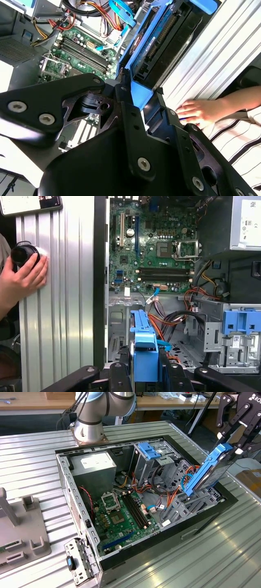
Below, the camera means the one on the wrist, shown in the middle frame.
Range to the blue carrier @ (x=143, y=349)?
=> Roughly 142mm.
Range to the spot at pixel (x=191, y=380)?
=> Roughly 107mm.
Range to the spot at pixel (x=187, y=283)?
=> Roughly 460mm.
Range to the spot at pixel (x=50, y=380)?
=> Roughly 478mm.
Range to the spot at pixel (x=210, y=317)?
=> Roughly 363mm.
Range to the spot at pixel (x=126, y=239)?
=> Roughly 442mm.
